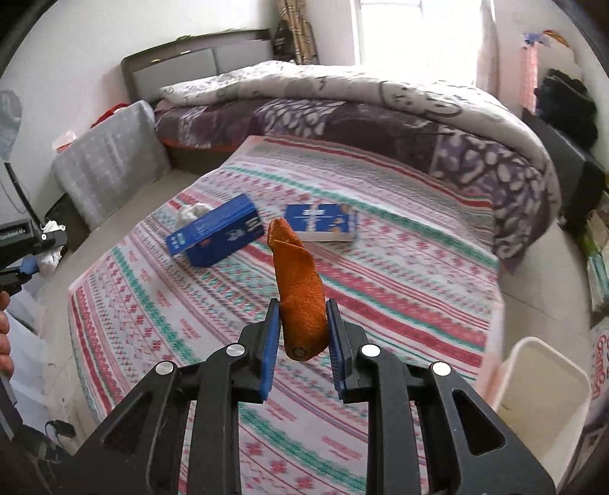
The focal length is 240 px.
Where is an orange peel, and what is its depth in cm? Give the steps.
Location: (299, 289)
Endpoints: (278, 291), (322, 284)
Apparent size = √((322 − 278)² + (291 − 284)²) = 45 px
Actual size ≈ 2.3 cm
Distance from the camera = focal length × actual size ÷ apparent size = 240 × 2.3 ÷ 45 = 12.3 cm
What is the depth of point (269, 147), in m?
0.564
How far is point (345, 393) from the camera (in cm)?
6.2
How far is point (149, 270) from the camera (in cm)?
31.8
